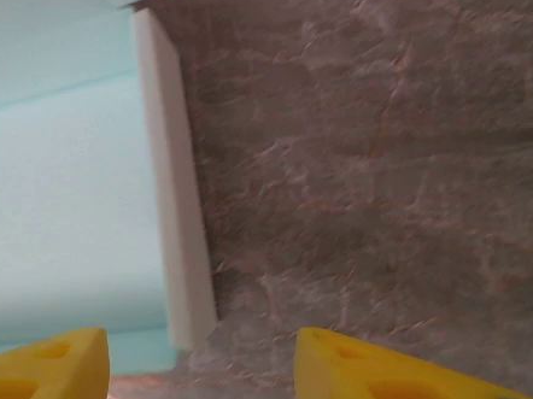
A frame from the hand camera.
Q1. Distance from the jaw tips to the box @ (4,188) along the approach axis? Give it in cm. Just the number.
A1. 10.5

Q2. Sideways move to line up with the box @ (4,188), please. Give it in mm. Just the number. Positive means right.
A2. -82

